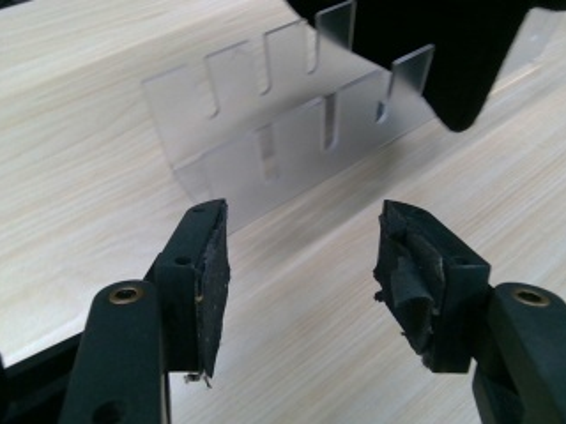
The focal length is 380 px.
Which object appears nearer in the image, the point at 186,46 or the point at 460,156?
the point at 460,156

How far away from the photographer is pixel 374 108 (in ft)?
0.732

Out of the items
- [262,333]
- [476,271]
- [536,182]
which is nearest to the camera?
[476,271]

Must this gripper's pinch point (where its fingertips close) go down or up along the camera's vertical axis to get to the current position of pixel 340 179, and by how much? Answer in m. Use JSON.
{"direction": "up", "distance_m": 0.028}

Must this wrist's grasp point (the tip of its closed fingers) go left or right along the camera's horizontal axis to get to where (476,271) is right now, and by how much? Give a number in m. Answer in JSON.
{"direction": "right", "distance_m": 0.031}

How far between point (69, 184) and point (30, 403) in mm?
221

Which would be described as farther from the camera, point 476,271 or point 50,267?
point 50,267

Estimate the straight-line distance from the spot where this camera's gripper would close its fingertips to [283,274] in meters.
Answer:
0.103

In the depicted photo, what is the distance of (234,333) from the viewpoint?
0.192 metres

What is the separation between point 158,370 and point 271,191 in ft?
0.566

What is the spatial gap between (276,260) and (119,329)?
158 mm

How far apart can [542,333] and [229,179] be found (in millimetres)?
150

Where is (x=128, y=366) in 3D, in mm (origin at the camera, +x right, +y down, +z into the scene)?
(-22, 22, 54)

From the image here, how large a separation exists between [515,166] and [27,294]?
1.021ft

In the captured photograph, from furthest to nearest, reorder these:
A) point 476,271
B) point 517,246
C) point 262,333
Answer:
1. point 517,246
2. point 262,333
3. point 476,271

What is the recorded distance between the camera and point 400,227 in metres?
0.098

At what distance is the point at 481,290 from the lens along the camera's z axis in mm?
77

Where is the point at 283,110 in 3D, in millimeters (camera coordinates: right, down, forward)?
(0, -72, 272)

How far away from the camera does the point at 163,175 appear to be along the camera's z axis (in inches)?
10.01

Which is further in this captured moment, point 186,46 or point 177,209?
point 186,46

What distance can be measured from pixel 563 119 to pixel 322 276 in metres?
0.226

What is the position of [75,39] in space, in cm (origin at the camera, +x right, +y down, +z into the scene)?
(-19.5, -16.2, 35.0)

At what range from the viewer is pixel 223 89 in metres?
0.225

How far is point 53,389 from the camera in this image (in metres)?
0.062

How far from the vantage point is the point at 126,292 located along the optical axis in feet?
0.233

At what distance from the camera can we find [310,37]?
0.792 feet

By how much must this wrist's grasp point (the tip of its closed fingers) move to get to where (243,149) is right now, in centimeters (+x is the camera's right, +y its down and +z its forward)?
(-2.6, -3.6, 6.8)
